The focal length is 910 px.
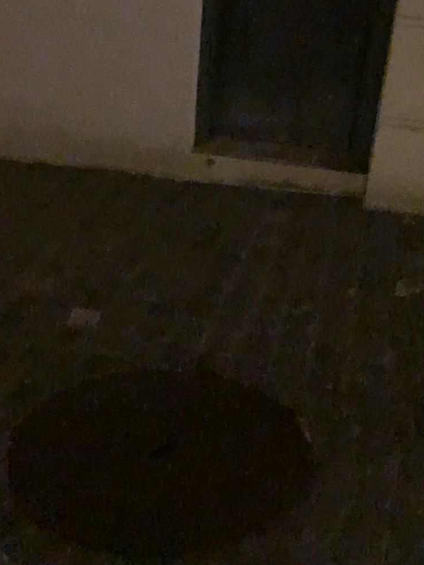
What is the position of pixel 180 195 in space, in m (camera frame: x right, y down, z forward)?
(-0.12, -0.33, 3.44)

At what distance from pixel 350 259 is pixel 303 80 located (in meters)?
0.91

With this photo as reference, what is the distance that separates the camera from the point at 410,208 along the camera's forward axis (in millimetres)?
3414

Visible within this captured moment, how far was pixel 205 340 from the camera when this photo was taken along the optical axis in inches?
103

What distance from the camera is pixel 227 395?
2.41 meters

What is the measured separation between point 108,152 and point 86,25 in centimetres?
52

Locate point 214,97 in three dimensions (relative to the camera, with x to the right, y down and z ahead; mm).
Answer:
(9, -746, 3625)

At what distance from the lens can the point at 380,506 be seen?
203 centimetres

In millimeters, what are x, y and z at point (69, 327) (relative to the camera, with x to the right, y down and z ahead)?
(-410, 128, 2652)

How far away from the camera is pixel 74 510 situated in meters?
1.97

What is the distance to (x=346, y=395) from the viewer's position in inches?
95.3

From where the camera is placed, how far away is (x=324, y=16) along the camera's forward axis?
3.46 metres

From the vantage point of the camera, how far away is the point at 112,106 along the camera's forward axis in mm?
3557

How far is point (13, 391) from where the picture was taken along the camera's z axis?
237 centimetres
